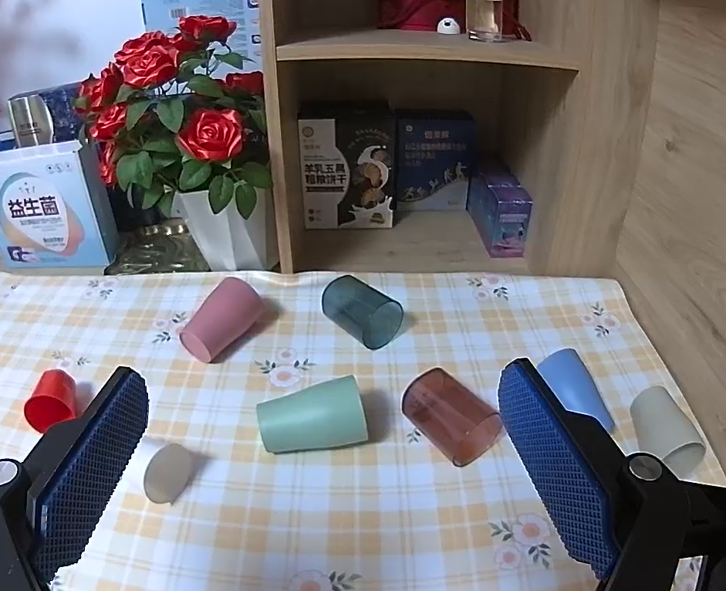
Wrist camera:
How far from the camera would you say the tabletop at pixel (x=404, y=568) is? Answer in centimeters.
38.4

